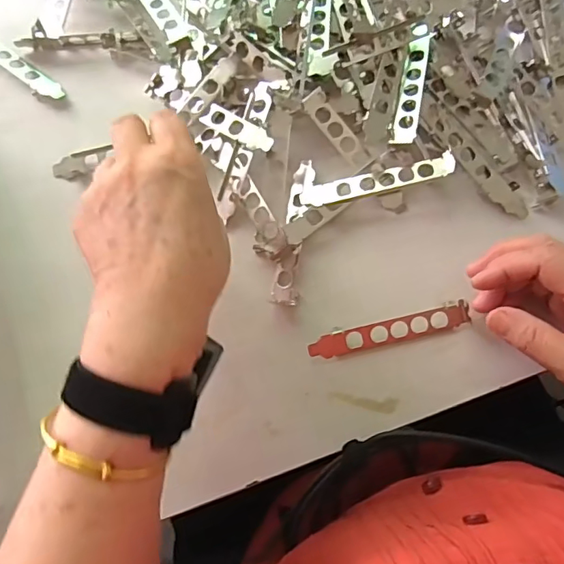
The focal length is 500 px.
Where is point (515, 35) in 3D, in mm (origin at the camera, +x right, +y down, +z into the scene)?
(200, -210, 410)

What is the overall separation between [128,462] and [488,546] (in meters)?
0.171

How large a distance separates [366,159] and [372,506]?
0.831 feet

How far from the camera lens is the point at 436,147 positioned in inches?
15.48

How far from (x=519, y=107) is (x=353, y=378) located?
26.1 centimetres

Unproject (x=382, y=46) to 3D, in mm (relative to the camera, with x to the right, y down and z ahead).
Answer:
(80, -188, 388)

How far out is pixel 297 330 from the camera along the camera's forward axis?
386 mm

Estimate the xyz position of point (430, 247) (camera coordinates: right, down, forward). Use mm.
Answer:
(117, -28, 389)

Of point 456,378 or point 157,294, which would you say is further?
point 456,378

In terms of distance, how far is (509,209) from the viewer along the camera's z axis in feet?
1.272

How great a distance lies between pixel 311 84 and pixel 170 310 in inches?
9.74

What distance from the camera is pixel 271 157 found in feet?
1.324

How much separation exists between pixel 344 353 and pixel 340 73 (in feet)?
0.760

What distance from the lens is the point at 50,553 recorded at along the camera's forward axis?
0.238m

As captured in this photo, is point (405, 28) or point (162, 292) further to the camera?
point (405, 28)

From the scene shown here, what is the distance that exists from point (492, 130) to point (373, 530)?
1.003 feet

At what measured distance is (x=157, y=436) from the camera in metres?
0.261

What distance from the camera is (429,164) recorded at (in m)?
0.382

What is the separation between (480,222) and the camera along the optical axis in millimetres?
388

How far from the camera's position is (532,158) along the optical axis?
388 millimetres

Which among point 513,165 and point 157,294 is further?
point 513,165
